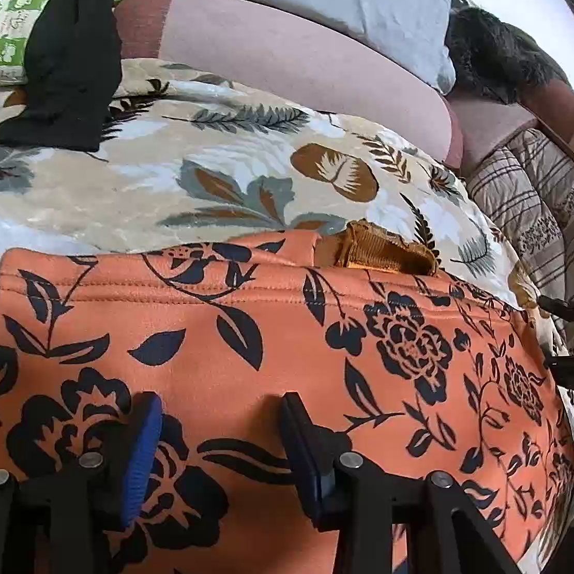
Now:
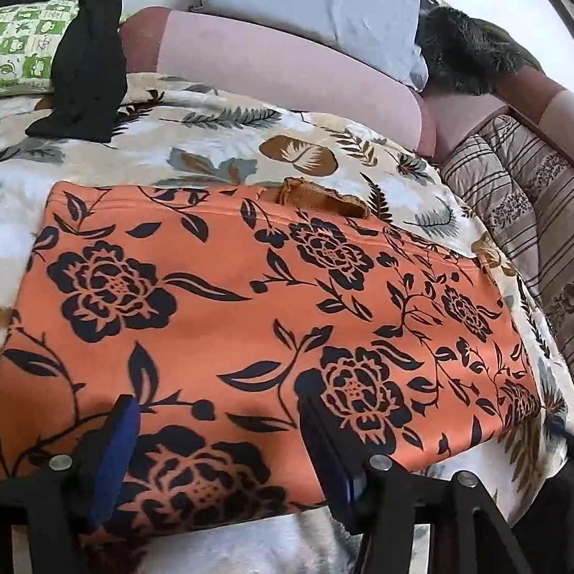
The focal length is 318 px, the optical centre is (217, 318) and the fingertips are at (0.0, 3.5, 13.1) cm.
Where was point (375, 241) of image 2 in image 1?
[449, 314]
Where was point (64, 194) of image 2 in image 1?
[21, 274]
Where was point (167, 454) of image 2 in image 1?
out of view
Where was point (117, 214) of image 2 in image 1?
[111, 313]
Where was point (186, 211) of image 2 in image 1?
[224, 302]
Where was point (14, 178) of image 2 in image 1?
out of view
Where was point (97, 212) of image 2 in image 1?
[78, 306]
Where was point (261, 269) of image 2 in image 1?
[341, 406]
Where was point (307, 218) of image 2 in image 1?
[384, 293]
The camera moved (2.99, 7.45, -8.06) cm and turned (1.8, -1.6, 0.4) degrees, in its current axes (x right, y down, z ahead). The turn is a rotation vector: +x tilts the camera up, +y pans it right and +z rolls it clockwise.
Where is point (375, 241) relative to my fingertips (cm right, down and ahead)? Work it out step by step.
Match in image 1: (449, 314)
Lens distortion: too large to triangulate
Estimated depth ~ 26.9 cm
Right of the camera ~ 14.9 cm
Down from the camera ~ -7.3 cm
Offset = (right, down, depth) - fingertips = (14.9, -7.3, 26.9) - (0.0, 3.5, 13.1) = (14.9, -10.8, 13.8) cm
Between the fingers? no
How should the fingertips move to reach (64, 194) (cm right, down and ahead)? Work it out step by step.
Match in image 1: (21, 274)
Lens distortion: too large to triangulate
Estimated depth ~ 19.9 cm
Right of the camera ~ -11.1 cm
Down from the camera ~ -9.0 cm
Offset = (right, down, depth) - fingertips = (-11.1, -9.0, 19.9) - (0.0, 3.5, 13.1) = (-11.1, -12.5, 6.8) cm
Between the fingers? no
